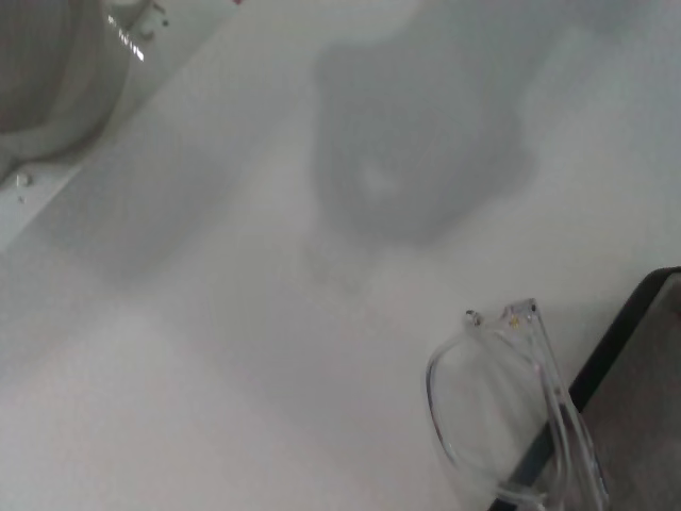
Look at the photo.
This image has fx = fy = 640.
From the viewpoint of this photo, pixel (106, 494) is 9.3 inches away.
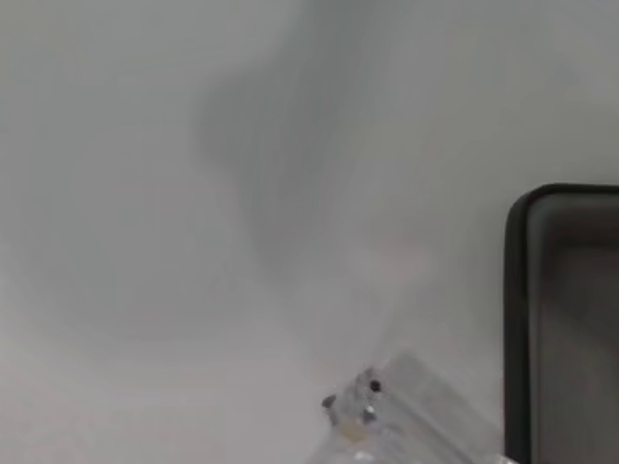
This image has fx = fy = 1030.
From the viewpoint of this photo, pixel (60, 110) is 9.2 inches away.
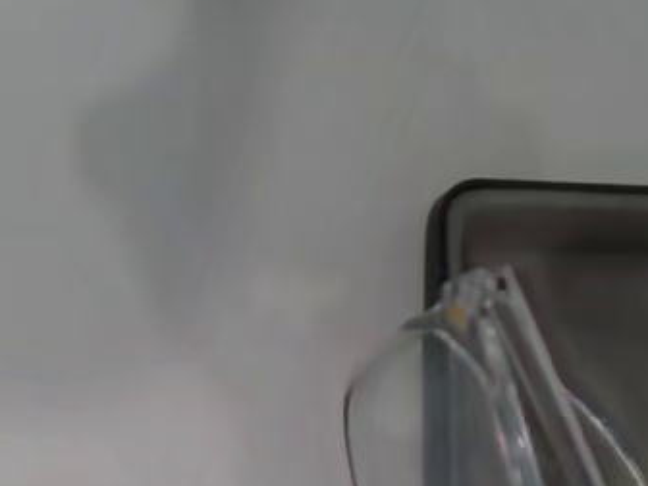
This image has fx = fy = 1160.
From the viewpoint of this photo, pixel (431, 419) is 9.9 inches away.
